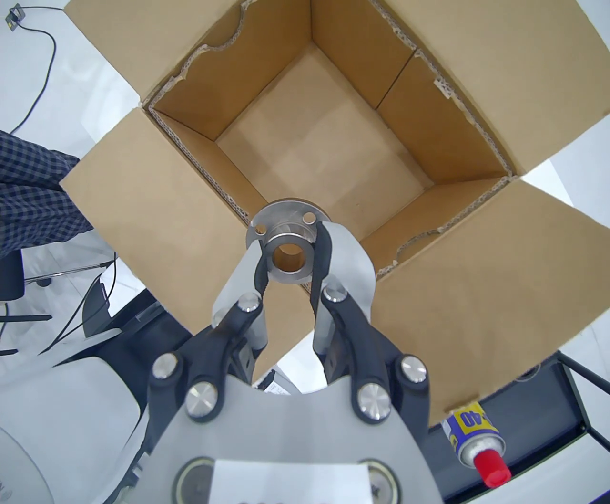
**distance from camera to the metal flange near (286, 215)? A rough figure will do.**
128 millimeters

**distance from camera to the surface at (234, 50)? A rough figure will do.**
246 millimeters

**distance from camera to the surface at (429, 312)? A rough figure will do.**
198 millimeters

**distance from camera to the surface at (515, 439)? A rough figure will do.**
658 millimeters

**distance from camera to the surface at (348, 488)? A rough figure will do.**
44 millimeters

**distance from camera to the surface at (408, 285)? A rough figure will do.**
221 millimeters

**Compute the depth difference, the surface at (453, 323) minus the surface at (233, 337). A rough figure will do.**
105 millimeters

